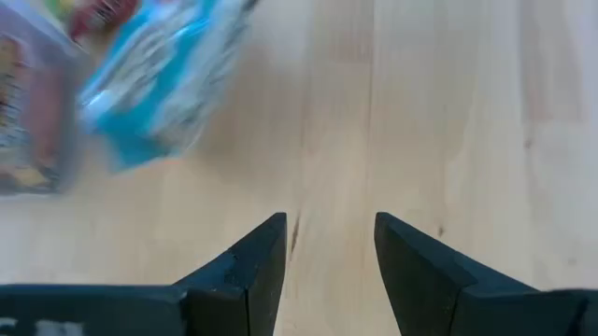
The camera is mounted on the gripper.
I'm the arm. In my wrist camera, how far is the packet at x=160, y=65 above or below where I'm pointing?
Up 2.1 inches.

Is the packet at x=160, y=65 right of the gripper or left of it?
Left.

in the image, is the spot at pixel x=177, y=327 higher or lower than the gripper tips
Lower.

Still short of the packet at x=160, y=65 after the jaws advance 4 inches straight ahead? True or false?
False.

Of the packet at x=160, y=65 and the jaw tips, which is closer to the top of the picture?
The packet at x=160, y=65.

